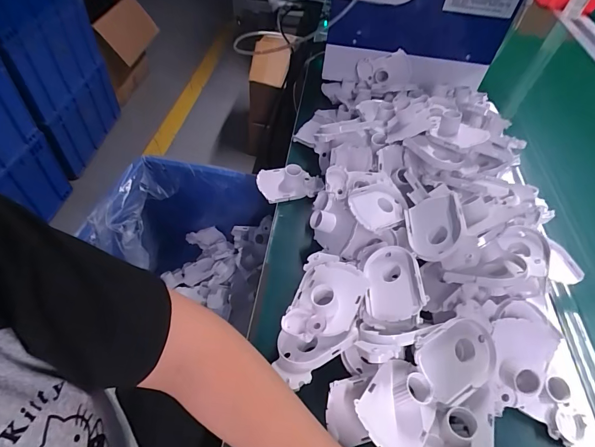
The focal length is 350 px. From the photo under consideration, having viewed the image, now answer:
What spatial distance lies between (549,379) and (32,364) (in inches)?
18.02

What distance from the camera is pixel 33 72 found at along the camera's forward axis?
3.542 ft

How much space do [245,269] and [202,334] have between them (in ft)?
1.485

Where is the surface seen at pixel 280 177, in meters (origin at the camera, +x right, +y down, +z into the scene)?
(-0.027, -0.074, 0.553)

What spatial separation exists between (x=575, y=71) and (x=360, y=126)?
1.160m

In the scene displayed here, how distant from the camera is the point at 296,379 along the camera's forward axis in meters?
0.347

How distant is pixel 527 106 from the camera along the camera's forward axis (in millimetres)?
1347

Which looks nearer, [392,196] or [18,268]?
[18,268]

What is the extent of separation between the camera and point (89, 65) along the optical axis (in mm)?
1313

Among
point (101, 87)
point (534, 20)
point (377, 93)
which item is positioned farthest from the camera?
point (101, 87)

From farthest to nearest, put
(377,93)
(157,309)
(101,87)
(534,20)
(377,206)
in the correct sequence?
(101,87)
(534,20)
(377,93)
(377,206)
(157,309)

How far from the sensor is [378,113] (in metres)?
0.565

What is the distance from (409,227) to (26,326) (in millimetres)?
373

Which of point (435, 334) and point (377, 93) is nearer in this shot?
point (435, 334)

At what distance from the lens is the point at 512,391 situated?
0.356 m

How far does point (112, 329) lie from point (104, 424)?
0.282 ft

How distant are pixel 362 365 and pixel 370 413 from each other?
0.199ft

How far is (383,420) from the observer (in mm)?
308

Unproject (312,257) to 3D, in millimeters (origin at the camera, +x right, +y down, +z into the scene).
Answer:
(20, 43, 444)

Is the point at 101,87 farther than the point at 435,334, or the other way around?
the point at 101,87

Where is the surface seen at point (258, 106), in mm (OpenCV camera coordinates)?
(-158, -478, 1412)

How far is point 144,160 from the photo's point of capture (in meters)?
0.768

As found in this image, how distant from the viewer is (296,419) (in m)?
0.276
